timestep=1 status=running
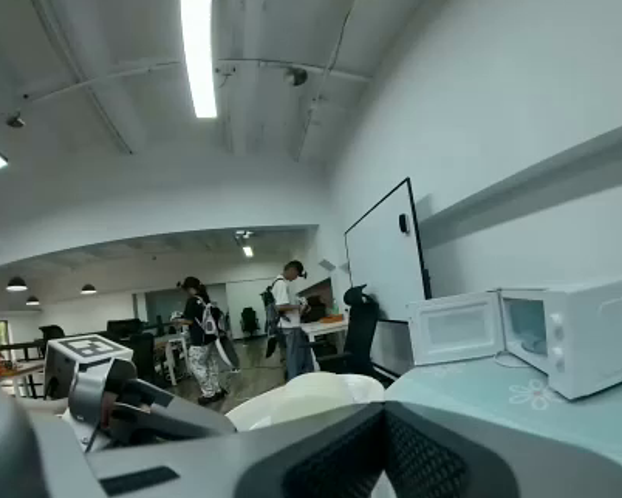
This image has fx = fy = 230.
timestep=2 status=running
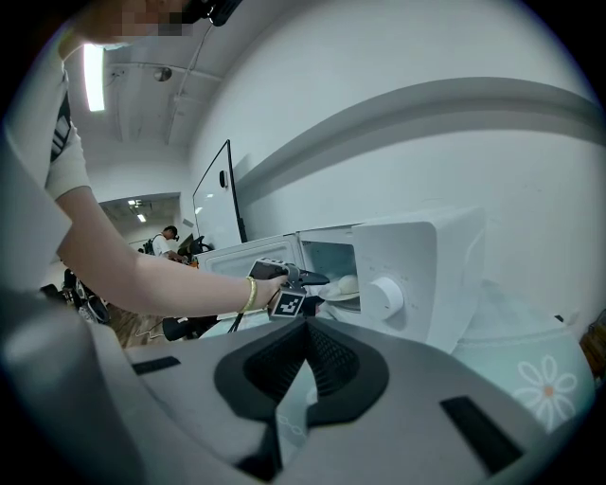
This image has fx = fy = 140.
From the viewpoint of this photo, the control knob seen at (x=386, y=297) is 0.1 metres away.
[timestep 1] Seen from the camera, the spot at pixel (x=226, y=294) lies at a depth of 5.6 metres.
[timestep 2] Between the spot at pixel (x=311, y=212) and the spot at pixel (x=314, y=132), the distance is 0.5 metres.
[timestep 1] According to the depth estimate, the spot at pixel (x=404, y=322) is 1.5 metres from the camera.
